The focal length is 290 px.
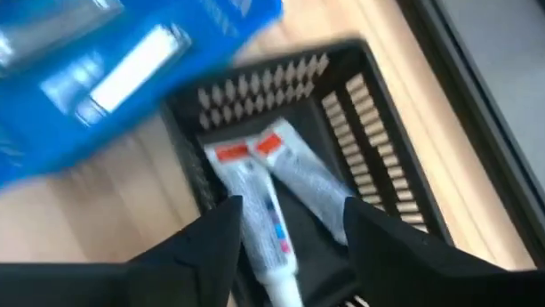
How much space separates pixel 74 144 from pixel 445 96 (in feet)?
0.839

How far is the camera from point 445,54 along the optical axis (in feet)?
0.746

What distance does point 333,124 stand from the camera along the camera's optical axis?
0.187m

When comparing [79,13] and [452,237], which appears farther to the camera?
[452,237]

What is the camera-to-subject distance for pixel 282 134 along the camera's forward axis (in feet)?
0.569

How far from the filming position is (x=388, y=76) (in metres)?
0.224

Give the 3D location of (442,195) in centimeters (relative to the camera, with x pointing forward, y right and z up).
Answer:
(21.7, 12.9, -3.2)

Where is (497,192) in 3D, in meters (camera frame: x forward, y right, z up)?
(0.232, 0.183, -0.032)

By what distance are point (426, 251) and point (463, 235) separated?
19.2 cm

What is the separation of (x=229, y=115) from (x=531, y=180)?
0.245m

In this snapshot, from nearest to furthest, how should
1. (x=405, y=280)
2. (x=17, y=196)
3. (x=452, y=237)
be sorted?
1. (x=405, y=280)
2. (x=17, y=196)
3. (x=452, y=237)

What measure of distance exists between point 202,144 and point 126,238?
6.6cm

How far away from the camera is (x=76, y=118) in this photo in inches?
6.19

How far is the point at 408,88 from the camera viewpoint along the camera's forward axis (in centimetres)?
22.7

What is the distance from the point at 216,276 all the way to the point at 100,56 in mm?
154

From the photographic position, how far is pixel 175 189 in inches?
6.57

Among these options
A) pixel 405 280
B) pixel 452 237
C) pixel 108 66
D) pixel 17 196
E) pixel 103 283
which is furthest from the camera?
pixel 452 237

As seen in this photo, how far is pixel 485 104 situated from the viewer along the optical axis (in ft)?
0.750

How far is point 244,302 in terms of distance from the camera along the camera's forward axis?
0.442ft

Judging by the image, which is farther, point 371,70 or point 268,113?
point 268,113

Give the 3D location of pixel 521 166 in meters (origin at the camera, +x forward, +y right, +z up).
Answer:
(0.230, 0.200, -0.011)

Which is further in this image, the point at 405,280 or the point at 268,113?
the point at 268,113
